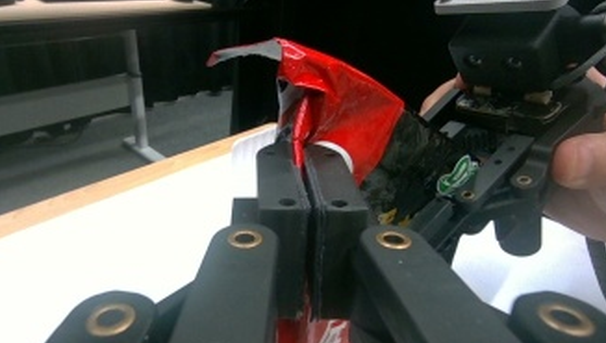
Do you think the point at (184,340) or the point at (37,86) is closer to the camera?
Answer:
point at (184,340)
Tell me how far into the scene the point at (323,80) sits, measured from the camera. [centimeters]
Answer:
12.1
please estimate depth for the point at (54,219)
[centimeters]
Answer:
43.3
